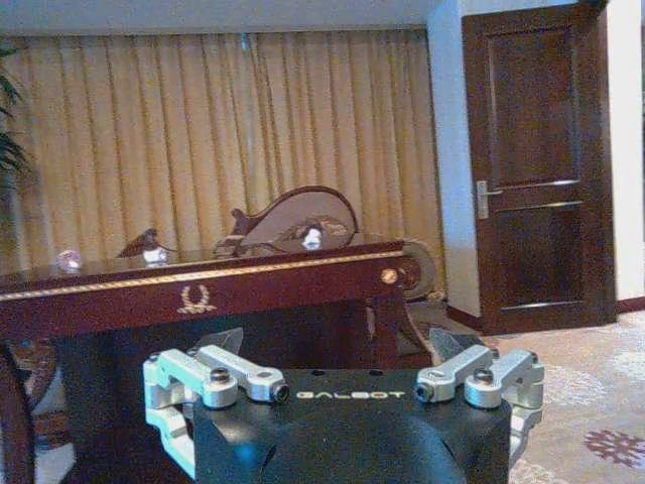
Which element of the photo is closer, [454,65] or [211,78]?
[454,65]

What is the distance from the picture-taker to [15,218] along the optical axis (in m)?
2.833

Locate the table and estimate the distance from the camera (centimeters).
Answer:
(202, 283), 104.0 centimeters

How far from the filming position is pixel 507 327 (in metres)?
2.489

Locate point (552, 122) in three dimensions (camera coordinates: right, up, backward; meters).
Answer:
(1.460, 0.759, -2.444)

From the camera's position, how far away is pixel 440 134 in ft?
9.478

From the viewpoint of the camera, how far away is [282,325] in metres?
1.461

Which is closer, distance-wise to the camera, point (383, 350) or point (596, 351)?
point (383, 350)

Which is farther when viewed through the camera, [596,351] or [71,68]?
[71,68]

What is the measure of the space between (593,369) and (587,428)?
56.6 cm

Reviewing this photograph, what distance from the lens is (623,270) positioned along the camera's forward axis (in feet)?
8.661

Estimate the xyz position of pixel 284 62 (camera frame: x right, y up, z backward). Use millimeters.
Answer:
(-270, 1447, -3122)

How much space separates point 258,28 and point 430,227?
210.5 centimetres

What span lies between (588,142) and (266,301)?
2.408 meters

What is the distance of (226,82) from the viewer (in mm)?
3032

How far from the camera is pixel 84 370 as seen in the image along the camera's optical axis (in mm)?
1331

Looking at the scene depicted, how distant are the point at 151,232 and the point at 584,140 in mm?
2784

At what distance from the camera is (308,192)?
2.677 metres
